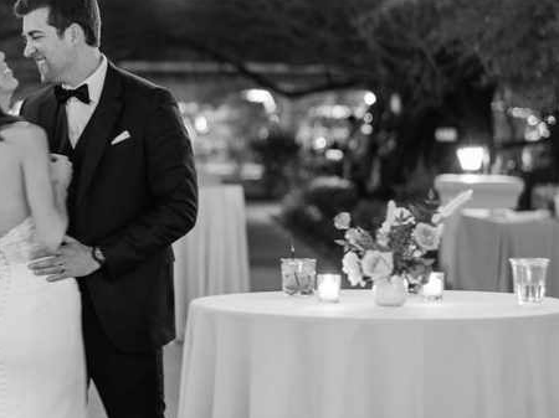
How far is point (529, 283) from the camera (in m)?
4.430
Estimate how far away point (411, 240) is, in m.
4.531
